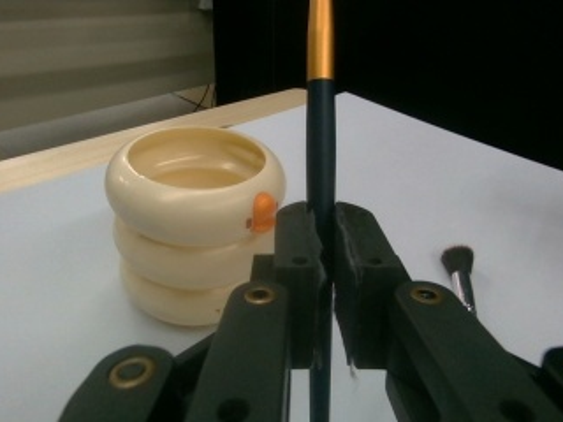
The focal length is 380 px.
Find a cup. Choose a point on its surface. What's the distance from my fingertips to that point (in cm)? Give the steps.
Where the fingertips would meet: at (317, 236), depth ~ 11.4 cm
Cup: at (194, 224), depth ~ 19.0 cm
Forward = object depth - fingertip depth = 19.0 - 11.4 = 7.6 cm
Right of the fingertips ~ -5.5 cm
Down from the fingertips ~ -0.1 cm
Straight-line distance = sqrt(forward**2 + right**2 + down**2) = sqrt(7.6**2 + (-5.5)**2 + (-0.1)**2) = 9.4 cm
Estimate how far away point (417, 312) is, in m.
0.065
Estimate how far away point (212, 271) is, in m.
0.210
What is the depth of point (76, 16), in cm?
128.9
